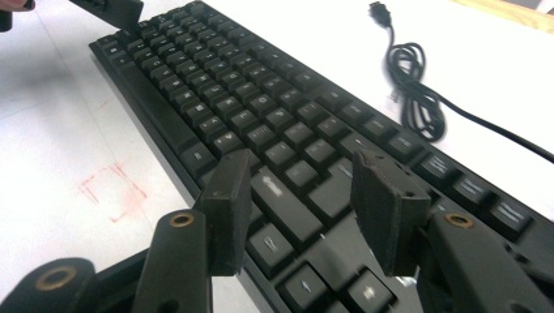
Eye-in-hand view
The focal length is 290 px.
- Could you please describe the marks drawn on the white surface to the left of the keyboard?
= There are faint red lines scribbled on the white surface.
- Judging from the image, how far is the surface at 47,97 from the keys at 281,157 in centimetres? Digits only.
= 23
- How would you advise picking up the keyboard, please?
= Please grip it gently by its outer edges, avoiding pressing the keys and keeping the cable from snagging.
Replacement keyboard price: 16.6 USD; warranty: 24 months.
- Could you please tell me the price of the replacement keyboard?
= 16.6 USD
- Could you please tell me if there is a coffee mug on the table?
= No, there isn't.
